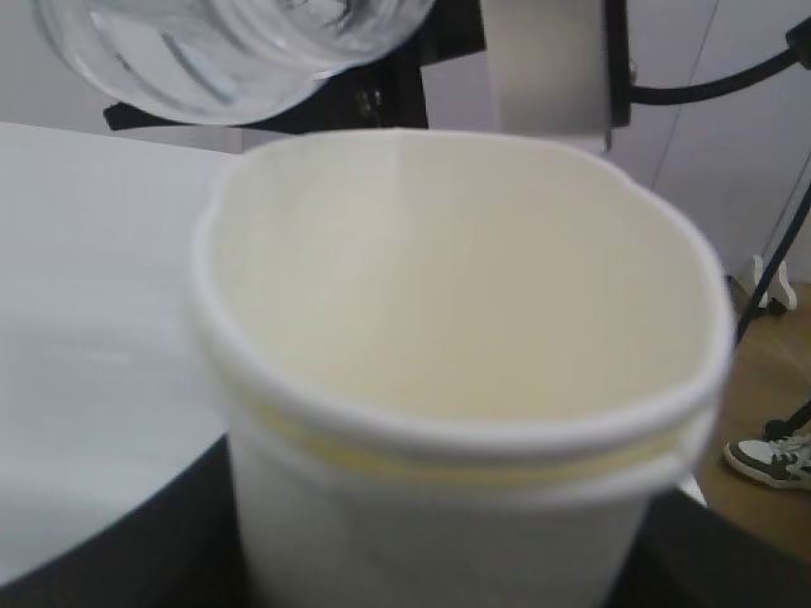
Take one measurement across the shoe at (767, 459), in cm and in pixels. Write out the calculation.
True size: about 9.4 cm
Endpoints: (767, 442), (767, 484)
Apparent size = 484 - 442 = 42 px
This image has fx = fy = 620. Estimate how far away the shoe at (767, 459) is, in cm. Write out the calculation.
Distance from the camera = focal length * true size / apparent size = 620 * 9.4 / 42 = 138.8 cm
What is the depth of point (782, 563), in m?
0.062
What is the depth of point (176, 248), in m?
0.364
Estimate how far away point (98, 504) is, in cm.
20.6
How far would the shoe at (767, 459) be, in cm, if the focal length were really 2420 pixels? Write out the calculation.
Distance from the camera = focal length * true size / apparent size = 2420 * 9.4 / 42 = 541.6 cm
